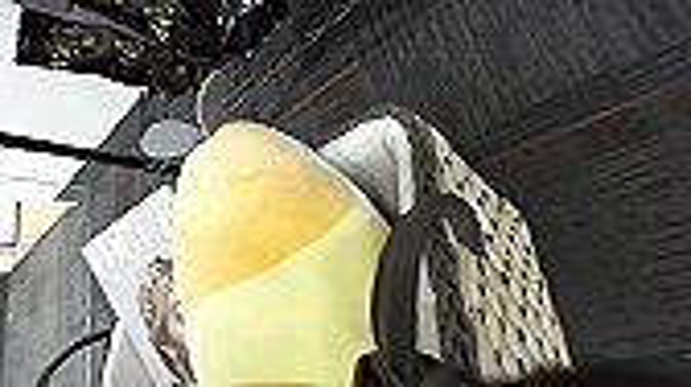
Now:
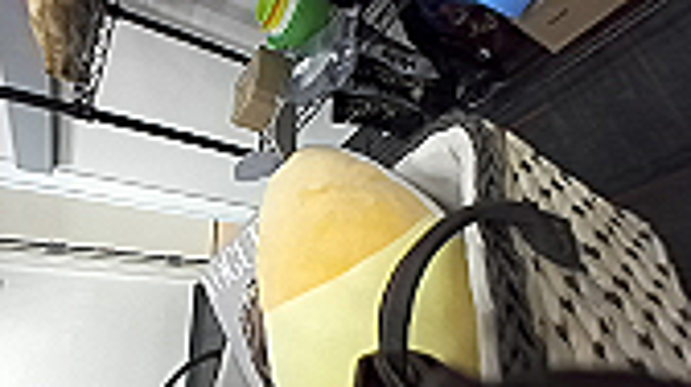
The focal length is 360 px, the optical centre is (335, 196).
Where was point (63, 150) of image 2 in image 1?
out of view
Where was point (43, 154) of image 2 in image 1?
out of view
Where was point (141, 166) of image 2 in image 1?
out of view
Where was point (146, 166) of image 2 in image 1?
out of view
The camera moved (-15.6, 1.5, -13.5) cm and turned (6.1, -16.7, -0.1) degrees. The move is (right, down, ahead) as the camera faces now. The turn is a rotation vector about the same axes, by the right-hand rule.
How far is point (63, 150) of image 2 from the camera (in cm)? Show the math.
In image 1: out of view, so can't triangulate
Estimated depth ~ 89.9 cm
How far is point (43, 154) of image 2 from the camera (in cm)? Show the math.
In image 1: out of view, so can't triangulate
Estimated depth ~ 87.7 cm
